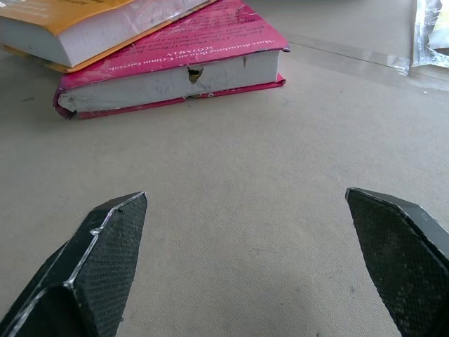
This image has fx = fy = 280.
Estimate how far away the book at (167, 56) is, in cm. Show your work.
True size ≈ 14.8 cm
Edge pixels: (75, 72), (283, 37)
Size in the image = sqrt((283 - 75)^2 + (72 - 37)^2) = 211 px
Distance from the camera = focal length * true size / size in the image = 280 * 14.8 / 211 = 19.6 cm
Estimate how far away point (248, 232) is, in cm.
12.3
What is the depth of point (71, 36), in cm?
17.3
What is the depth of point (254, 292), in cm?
10.4
